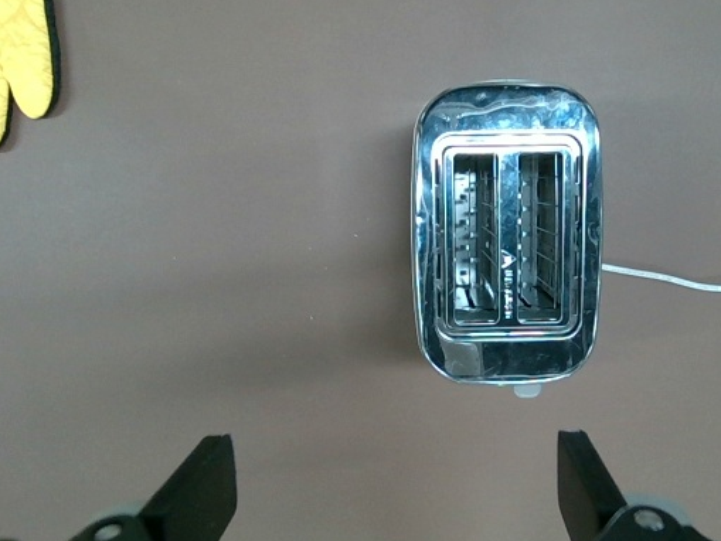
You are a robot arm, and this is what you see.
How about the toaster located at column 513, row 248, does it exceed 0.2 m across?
no
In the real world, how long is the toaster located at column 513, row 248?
0.25 m
